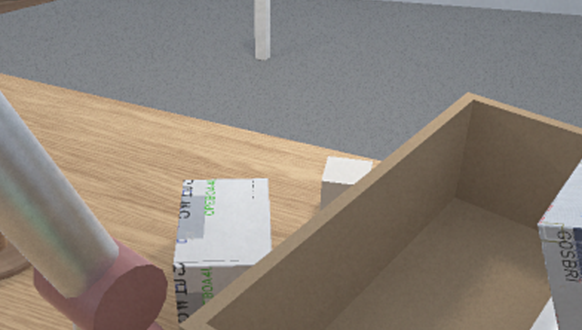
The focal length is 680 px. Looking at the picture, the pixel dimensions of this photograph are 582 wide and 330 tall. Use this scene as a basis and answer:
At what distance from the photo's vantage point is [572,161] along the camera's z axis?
2.052 ft

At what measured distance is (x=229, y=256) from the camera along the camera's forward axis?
547 mm

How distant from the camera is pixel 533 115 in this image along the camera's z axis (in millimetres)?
638

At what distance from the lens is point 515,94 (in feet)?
8.150

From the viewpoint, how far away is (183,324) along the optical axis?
406mm

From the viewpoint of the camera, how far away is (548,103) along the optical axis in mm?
2430

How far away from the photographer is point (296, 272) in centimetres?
48.2

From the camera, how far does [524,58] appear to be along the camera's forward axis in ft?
9.040

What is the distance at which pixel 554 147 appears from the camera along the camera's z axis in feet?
2.070

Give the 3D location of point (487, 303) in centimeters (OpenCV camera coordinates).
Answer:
(17.3, 12.2, 59.1)
